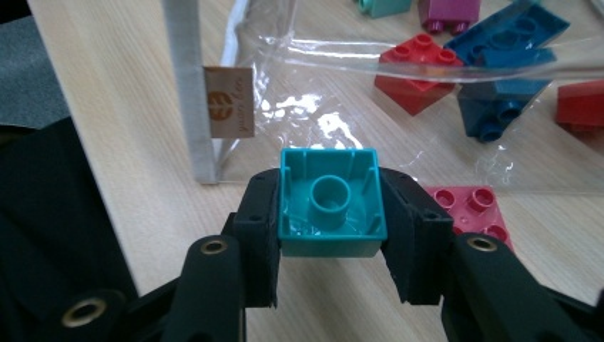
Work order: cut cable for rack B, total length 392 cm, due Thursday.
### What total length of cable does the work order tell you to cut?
The work order asks for 392 cm of cable.

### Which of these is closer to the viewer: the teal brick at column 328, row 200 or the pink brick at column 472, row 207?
The teal brick is nearer the lens.

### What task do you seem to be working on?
I seem to be handling toy building bricks around a clear plastic bag on a table.

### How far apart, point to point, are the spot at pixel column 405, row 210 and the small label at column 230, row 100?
About 8.0 centimeters apart.

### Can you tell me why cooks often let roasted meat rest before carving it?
Resting helps the meat hold on to more of its juices when it is cut.

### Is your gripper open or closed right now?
It is closed around a teal brick, with the brick keeping its fingers apart.

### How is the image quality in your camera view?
The picture is fairly clear but a little dim and soft, with bright glare on the clear plastic.

